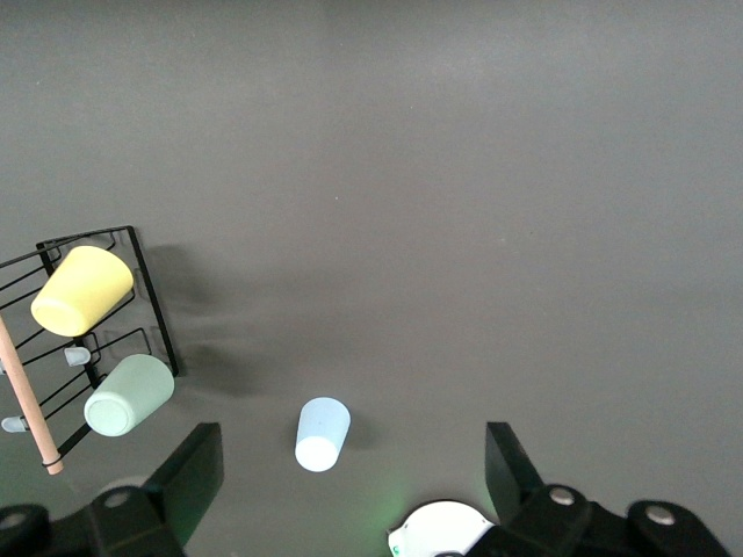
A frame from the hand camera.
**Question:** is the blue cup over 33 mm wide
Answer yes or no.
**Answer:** yes

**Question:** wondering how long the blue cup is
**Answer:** about 106 mm

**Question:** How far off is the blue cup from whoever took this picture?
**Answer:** about 596 mm

